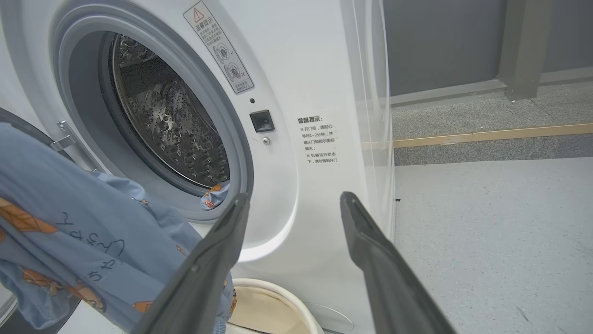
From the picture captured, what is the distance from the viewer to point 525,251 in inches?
20.42

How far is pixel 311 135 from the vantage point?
0.209 metres

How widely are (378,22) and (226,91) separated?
0.907 feet

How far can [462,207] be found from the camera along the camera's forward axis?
0.669 meters

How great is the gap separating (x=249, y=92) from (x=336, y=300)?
33.9cm

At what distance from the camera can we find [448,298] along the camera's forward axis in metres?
0.483

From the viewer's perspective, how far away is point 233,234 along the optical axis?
0.273 ft

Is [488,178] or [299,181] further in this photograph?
[488,178]

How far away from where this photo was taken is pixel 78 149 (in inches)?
16.20

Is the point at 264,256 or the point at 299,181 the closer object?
the point at 299,181

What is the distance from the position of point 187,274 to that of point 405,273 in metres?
0.062

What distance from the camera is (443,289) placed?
0.502 metres

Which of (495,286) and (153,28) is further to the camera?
(495,286)

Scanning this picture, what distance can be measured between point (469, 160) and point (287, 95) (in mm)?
889

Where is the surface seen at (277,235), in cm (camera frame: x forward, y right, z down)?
(34.2, -2.7, 10.3)

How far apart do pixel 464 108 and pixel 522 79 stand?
21.5 centimetres

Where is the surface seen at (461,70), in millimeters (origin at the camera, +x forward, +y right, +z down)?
(953, 711, -409)

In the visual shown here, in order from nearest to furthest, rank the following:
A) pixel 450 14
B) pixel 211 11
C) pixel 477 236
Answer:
pixel 211 11
pixel 477 236
pixel 450 14

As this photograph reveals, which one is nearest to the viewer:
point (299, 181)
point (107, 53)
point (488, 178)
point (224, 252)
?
point (224, 252)

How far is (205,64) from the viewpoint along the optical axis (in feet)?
0.755

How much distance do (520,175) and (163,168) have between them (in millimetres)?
1025

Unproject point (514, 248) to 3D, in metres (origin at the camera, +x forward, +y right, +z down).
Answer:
(0.533, 0.532, 0.198)

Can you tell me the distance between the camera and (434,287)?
1.668 ft
